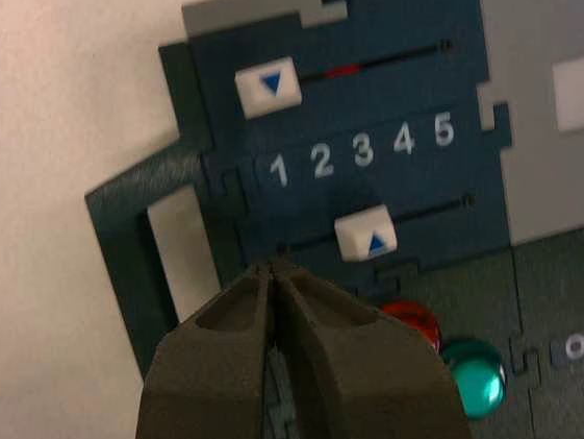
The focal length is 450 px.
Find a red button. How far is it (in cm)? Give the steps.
Pixel: (406, 308)
Edges: (395, 302), (440, 336)
Apparent size = √((440 − 395)² + (336 − 302)²) = 56 px
True size ≈ 2.2 cm
Distance = focal length × true size ÷ apparent size = 450 × 2.2 ÷ 56 = 17.7 cm
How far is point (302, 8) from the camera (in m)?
0.146
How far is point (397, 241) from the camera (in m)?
0.163
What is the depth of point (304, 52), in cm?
14.8
